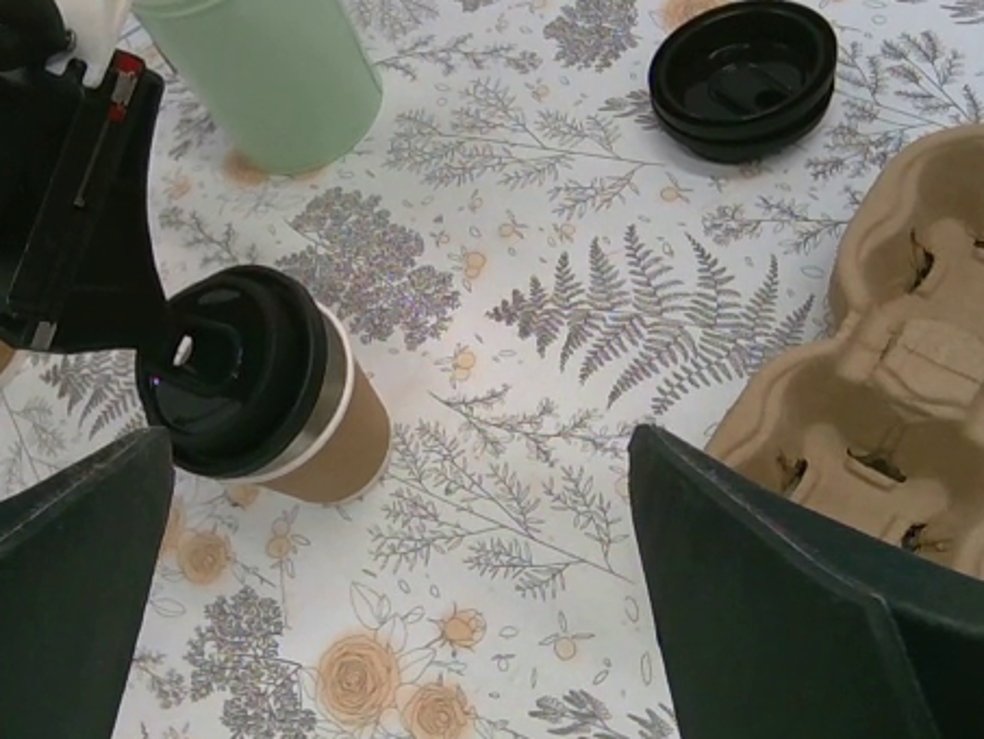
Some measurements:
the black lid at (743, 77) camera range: 0.442 metres
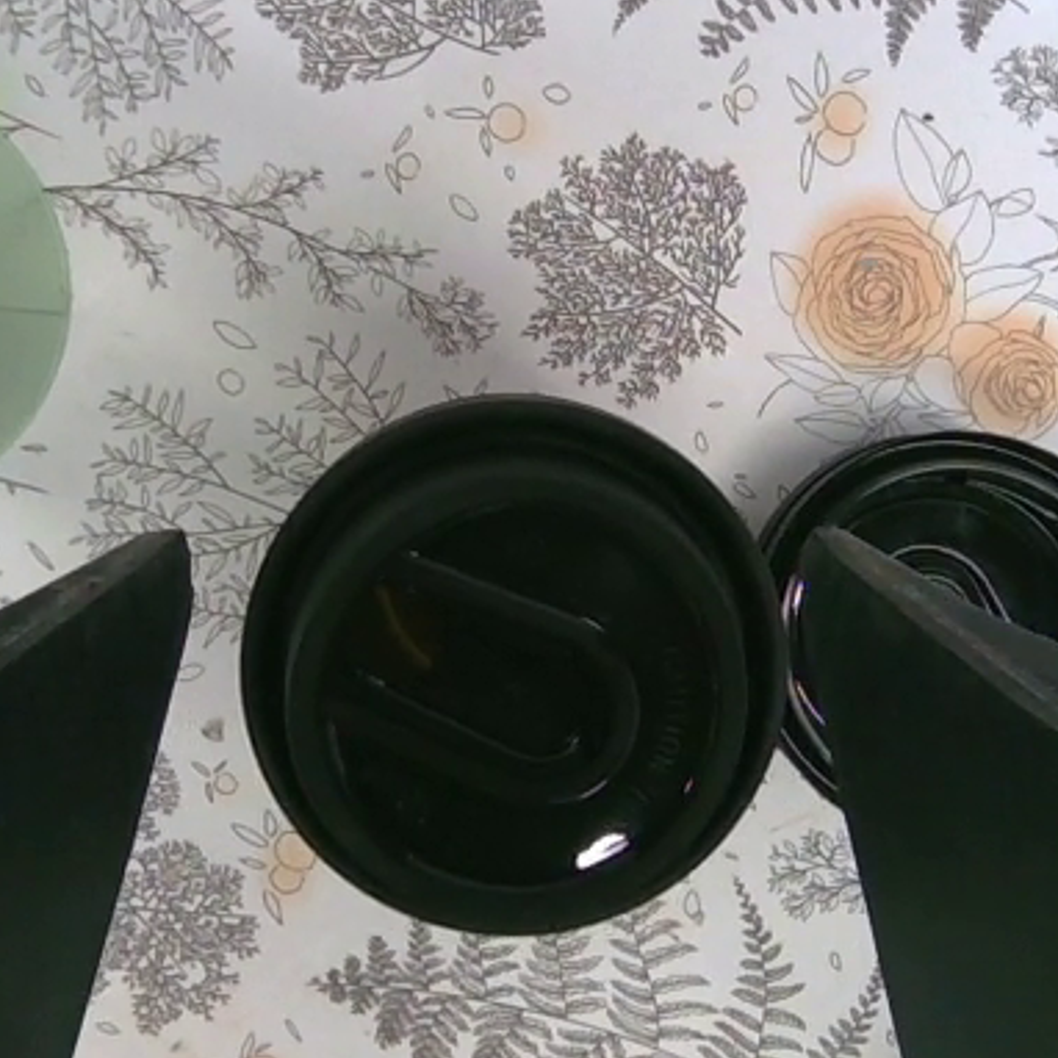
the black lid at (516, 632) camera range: 0.164 metres
